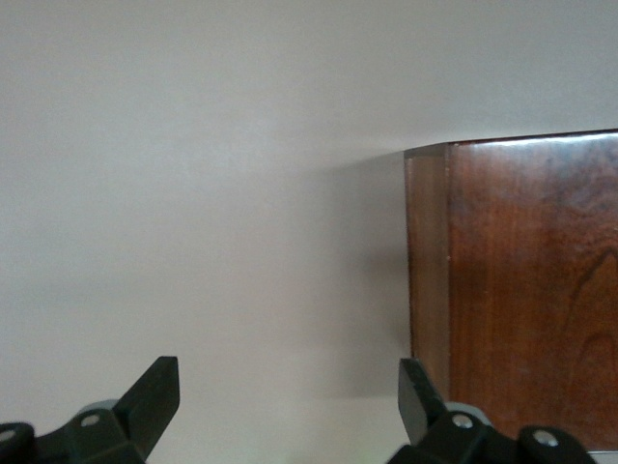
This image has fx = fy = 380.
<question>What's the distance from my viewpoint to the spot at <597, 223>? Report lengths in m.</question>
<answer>I'd estimate 0.363 m.</answer>
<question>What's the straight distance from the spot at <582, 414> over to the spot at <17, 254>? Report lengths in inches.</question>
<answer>About 33.0 in apart.</answer>
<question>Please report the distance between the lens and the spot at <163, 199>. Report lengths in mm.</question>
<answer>Roughly 602 mm from the viewpoint.</answer>
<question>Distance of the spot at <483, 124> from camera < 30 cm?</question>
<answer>no</answer>
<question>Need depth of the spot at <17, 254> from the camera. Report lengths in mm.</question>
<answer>630 mm, roughly.</answer>
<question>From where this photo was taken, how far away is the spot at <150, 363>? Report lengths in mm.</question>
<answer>Roughly 656 mm from the viewpoint.</answer>
